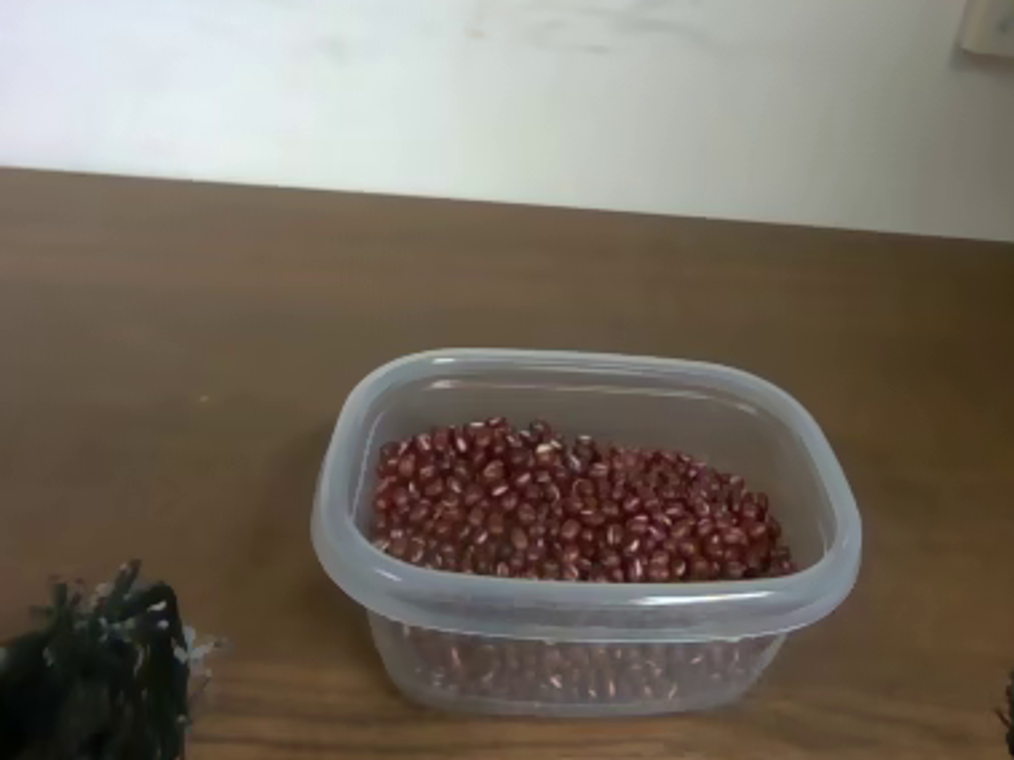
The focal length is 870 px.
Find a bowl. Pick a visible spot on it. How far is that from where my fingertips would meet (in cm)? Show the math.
Where the fingertips would meet: pixel (611, 634), depth ≈ 9.5 cm
Bowl: pixel (547, 648), depth ≈ 24.2 cm
Forward = object depth − fingertip depth = 24.2 − 9.5 = 14.7 cm
Right of the fingertips ≈ -1.8 cm
Down from the fingertips ≈ 5.8 cm
Total distance = √(forward² + right² + down²) = √(14.7² + (-1.8)² + 5.8²) = 15.9 cm
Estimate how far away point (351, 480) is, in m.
0.253
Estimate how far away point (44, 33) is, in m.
0.534
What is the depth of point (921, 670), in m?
0.307
